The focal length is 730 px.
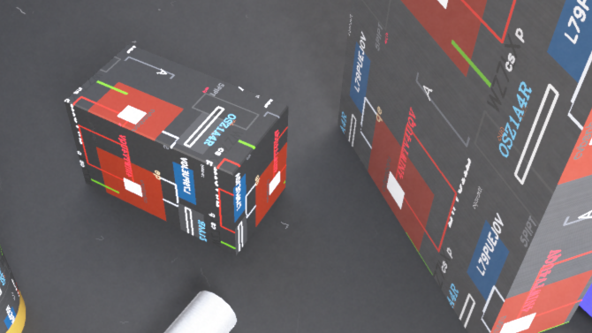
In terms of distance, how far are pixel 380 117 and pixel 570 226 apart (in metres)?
0.15

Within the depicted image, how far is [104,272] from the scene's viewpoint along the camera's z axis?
0.44m

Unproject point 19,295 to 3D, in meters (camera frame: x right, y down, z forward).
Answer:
(-0.156, 0.073, 0.408)

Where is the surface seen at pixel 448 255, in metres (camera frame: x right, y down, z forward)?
(0.086, 0.050, 0.419)

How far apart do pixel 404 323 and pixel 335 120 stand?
0.556 ft

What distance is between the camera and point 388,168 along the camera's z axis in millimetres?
467

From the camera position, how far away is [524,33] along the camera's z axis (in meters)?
0.30

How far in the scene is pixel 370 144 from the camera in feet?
1.59

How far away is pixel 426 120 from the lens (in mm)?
402

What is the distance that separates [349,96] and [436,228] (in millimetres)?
119

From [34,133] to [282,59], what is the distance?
0.20 meters

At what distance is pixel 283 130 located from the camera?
1.445ft

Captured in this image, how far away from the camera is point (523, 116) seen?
31.7 centimetres

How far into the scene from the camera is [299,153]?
0.51 meters
